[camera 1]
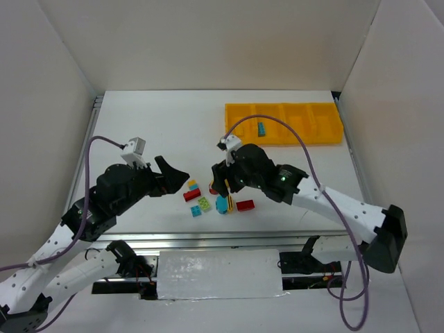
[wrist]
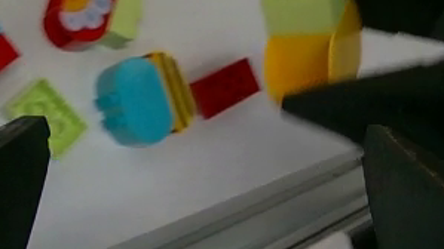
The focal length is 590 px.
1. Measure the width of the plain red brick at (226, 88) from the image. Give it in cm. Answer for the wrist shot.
About 3.2cm
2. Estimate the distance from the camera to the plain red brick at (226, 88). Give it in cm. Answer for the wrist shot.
About 47.3cm
